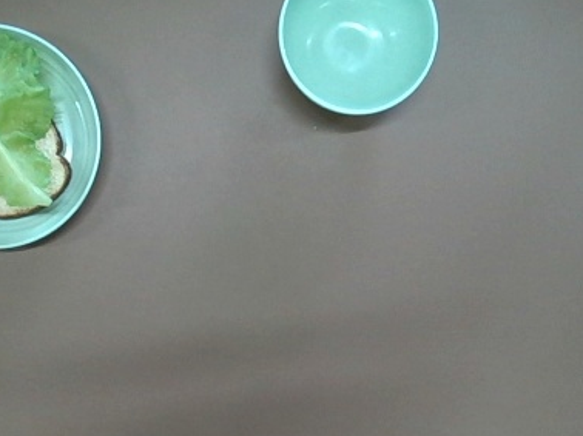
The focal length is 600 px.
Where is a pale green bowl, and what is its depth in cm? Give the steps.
Location: (358, 25)
Edge pixels: (279, 32), (437, 32)
Size in the image = 437 − 279 = 158 px
Actual size ≈ 13.4 cm
Depth = focal length × actual size / size in the image = 600 × 13.4 / 158 = 50.9 cm
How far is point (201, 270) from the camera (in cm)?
57.3
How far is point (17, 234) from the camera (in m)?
0.555
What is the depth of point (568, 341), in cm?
58.4
